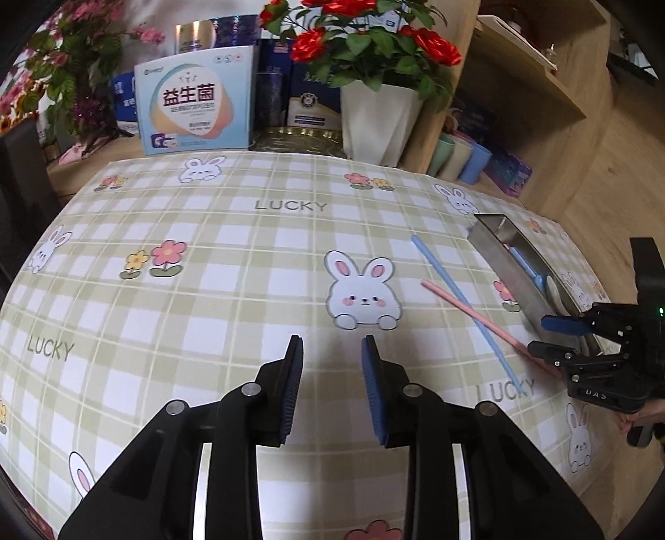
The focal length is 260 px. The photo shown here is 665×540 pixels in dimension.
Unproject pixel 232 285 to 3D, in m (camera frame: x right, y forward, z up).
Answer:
(-0.090, 0.221, -0.009)

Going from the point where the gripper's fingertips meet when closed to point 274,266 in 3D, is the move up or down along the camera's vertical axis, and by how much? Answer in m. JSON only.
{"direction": "up", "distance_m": 0.044}

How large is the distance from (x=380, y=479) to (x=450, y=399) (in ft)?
0.292

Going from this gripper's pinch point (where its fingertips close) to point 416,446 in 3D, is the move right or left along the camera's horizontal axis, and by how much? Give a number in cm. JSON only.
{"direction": "right", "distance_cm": 2.3}

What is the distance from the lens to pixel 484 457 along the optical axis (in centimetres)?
4.6

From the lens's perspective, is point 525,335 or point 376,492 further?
point 525,335

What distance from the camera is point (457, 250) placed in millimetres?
316

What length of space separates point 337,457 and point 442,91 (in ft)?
1.537

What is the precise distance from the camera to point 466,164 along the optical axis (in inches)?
20.84

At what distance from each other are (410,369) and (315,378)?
7.8cm

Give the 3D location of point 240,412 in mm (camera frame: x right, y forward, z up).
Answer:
(-26, 64, -40)

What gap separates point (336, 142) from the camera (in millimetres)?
571

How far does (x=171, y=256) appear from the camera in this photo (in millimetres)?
230

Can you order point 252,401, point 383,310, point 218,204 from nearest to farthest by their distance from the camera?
point 252,401 < point 383,310 < point 218,204

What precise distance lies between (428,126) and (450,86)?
10.4cm

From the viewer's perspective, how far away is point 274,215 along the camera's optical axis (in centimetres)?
29.7

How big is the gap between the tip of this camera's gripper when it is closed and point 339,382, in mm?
67

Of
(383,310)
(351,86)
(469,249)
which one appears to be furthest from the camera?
(351,86)

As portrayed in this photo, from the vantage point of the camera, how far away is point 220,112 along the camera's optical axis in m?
0.413

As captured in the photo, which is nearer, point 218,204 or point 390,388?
point 390,388

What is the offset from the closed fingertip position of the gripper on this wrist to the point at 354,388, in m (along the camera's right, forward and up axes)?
(0.018, 0.048, -0.049)

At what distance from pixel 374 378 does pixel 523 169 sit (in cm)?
77.7

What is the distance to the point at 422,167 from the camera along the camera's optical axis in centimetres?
45.3

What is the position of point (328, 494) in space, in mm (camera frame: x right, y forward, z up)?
(-1, 123, -144)

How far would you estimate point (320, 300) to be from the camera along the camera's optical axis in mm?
227

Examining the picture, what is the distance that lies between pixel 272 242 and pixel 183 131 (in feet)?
1.360

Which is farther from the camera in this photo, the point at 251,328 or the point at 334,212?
the point at 334,212
